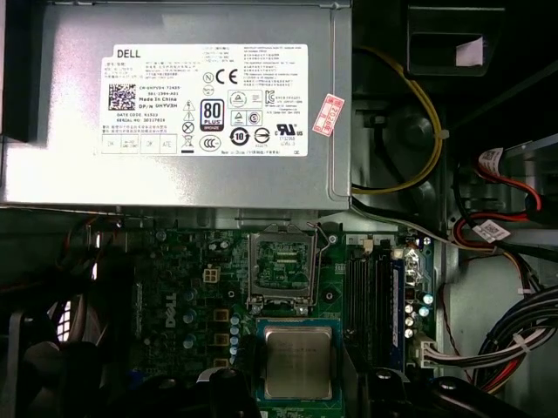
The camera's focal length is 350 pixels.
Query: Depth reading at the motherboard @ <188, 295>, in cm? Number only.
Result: 25.8
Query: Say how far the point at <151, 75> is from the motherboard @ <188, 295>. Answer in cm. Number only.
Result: 17.4
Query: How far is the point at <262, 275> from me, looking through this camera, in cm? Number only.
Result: 26.3
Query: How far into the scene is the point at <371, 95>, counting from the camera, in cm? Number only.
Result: 27.2
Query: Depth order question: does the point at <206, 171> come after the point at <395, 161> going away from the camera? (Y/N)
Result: N
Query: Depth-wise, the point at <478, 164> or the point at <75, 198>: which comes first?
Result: point at <75, 198>
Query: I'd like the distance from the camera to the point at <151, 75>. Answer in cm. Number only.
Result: 12.8
